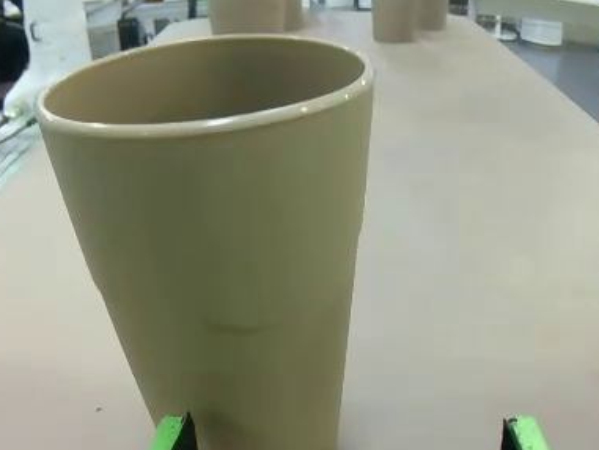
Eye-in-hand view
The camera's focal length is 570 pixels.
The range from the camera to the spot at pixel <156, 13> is 2.402 meters.
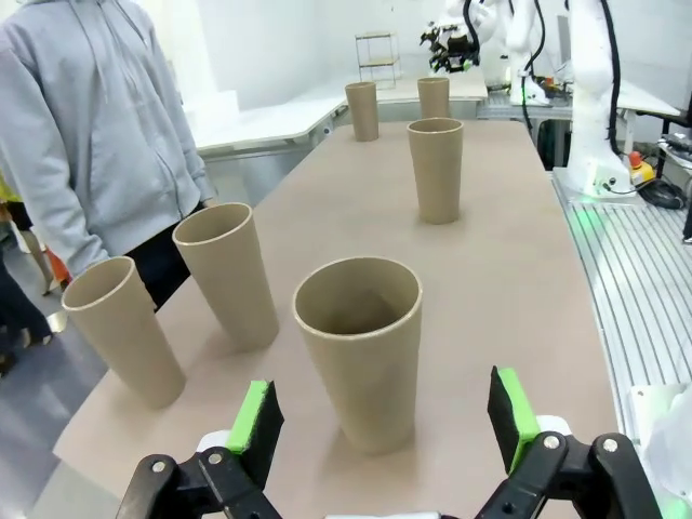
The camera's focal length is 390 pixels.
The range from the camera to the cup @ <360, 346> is 0.229 meters.
